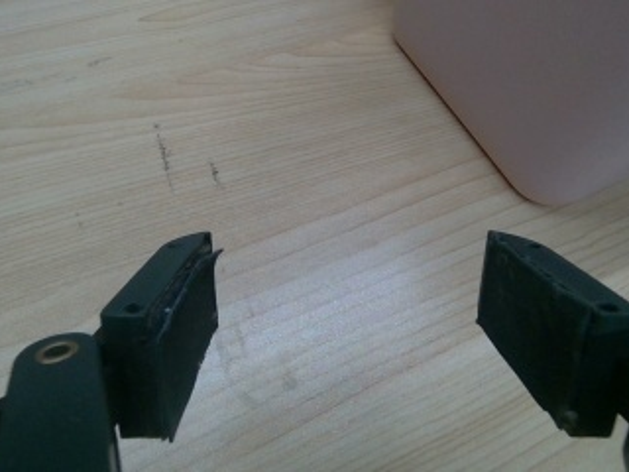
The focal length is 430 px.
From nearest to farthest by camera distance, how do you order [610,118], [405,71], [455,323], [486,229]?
[610,118], [455,323], [486,229], [405,71]

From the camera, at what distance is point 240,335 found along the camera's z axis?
17.0 cm

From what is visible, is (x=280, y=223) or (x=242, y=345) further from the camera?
(x=280, y=223)

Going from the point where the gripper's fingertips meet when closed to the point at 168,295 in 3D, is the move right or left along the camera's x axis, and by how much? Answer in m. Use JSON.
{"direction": "left", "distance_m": 0.033}

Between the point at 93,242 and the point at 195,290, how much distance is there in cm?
12.0

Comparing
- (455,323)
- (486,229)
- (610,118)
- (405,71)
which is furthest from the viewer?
(405,71)

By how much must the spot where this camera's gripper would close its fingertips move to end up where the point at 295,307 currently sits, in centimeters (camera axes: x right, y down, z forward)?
(-1.5, 2.2, 6.3)

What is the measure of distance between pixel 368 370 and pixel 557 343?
99mm

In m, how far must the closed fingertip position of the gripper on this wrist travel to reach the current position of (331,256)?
0.074

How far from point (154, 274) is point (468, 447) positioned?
13.7cm

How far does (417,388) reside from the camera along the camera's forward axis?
16.6cm

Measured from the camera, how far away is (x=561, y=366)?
7.6 cm

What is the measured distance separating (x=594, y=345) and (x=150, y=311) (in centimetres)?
7.2

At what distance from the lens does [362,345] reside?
172mm

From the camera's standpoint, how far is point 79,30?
23.6 centimetres

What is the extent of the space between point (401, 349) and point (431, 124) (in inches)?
4.64

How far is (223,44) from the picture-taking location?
23.9cm

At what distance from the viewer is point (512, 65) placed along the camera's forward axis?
0.171 metres

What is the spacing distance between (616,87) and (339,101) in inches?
4.86

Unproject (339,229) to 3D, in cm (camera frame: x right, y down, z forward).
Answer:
(1.1, -0.3, 19.3)

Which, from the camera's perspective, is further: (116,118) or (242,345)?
(116,118)

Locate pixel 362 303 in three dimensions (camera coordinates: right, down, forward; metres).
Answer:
(0.020, 0.028, 0.179)

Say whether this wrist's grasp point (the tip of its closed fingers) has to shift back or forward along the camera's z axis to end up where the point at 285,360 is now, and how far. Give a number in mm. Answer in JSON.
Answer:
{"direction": "forward", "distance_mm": 53}

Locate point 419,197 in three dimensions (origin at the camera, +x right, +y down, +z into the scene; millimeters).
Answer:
(50, -18, 203)

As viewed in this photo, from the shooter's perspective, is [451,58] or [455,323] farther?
[451,58]

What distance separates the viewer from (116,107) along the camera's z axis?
215 millimetres

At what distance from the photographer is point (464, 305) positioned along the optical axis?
182 mm
